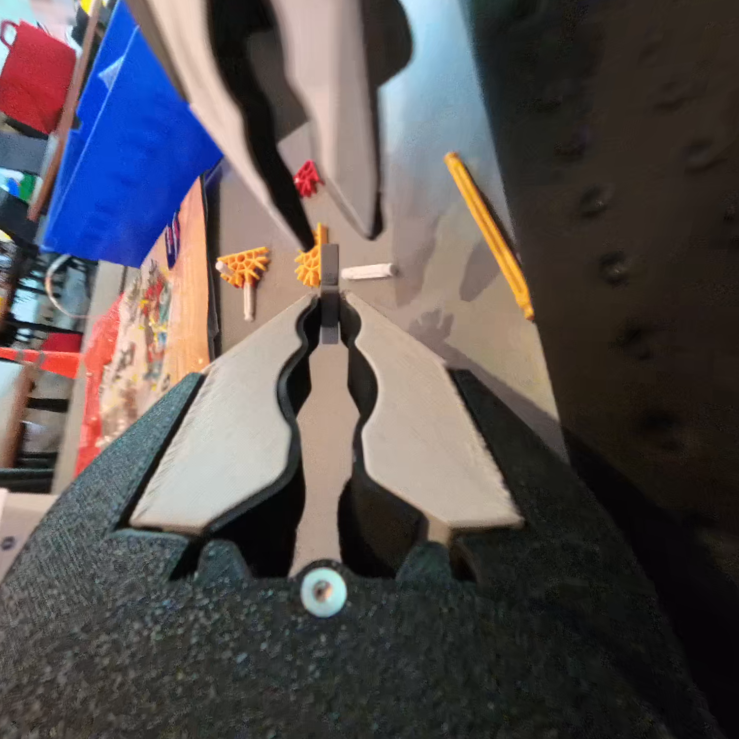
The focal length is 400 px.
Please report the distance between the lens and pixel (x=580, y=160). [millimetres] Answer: 123
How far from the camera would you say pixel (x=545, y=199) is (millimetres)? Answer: 131
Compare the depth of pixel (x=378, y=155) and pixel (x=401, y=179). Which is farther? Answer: pixel (x=401, y=179)
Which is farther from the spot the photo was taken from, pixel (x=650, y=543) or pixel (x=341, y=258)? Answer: pixel (x=341, y=258)
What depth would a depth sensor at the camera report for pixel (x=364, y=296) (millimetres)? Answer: 201
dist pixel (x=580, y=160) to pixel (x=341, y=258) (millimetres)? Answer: 124
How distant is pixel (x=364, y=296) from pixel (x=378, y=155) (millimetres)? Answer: 90
